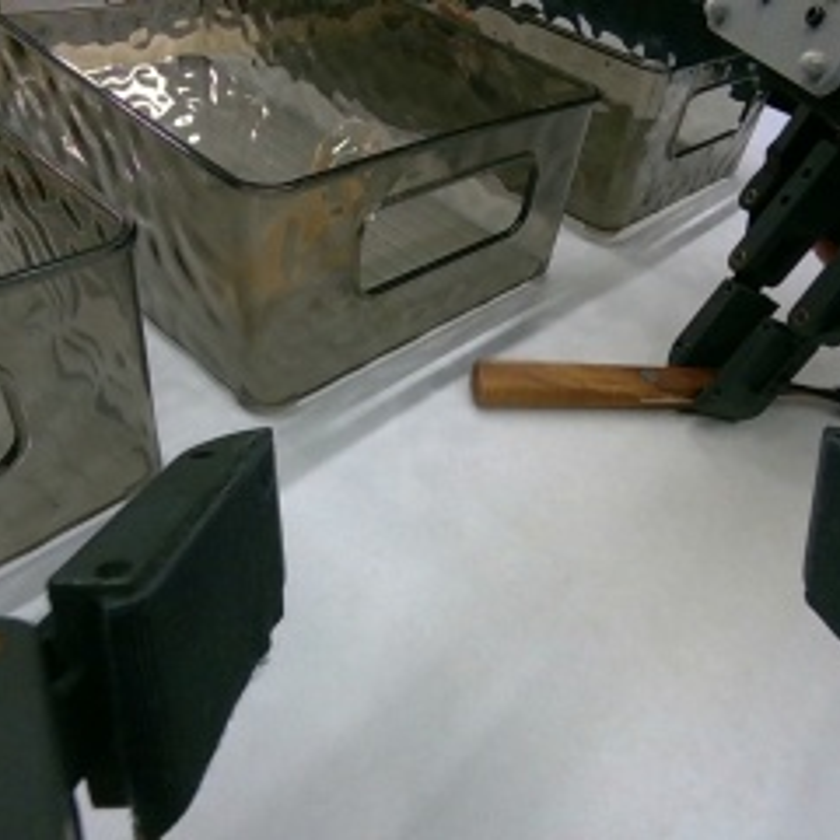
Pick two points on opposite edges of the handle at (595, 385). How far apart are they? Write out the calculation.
True size ≈ 8.2 cm
Edges: (474, 385), (705, 385)
Size in the image = 705 − 474 = 231 px
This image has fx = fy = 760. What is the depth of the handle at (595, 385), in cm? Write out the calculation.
Distance from the camera = focal length × true size / size in the image = 760 × 8.2 / 231 = 27.0 cm
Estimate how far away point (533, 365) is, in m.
0.26
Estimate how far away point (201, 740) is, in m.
0.08
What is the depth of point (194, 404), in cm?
23.2
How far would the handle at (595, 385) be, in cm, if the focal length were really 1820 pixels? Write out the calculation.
Distance from the camera = focal length × true size / size in the image = 1820 × 8.2 / 231 = 64.6 cm
